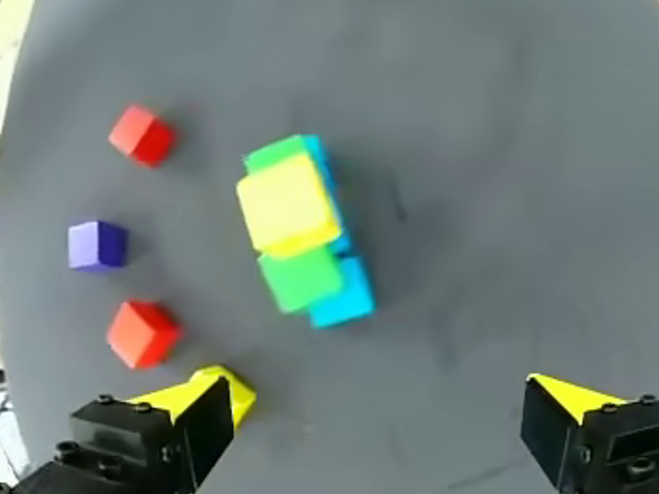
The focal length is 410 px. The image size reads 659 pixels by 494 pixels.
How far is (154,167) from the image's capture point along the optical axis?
0.27 meters

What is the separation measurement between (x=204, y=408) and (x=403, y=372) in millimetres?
154

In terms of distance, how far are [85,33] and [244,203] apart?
0.34 metres

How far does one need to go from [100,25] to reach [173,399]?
1.308ft

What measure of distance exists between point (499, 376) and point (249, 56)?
27.5 cm

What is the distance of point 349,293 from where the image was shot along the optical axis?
20.4cm

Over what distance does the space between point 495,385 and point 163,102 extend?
0.30 metres

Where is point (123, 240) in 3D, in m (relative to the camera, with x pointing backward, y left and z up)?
(-0.266, 0.149, 0.004)

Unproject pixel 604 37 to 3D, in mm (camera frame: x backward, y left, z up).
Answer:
(-230, -207, 166)

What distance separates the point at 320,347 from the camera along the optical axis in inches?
9.13

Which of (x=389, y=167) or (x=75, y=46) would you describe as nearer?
(x=389, y=167)

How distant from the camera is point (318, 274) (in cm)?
17.8

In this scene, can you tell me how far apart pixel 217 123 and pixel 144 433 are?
0.24 m

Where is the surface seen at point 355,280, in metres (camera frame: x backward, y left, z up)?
(-0.205, -0.013, -0.017)

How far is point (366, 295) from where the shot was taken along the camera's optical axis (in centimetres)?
20.3

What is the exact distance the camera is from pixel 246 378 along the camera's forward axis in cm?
23.7

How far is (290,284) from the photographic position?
0.590 feet

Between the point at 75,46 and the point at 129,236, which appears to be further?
the point at 75,46

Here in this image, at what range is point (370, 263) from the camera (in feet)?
0.77

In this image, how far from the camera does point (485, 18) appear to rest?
0.815 feet
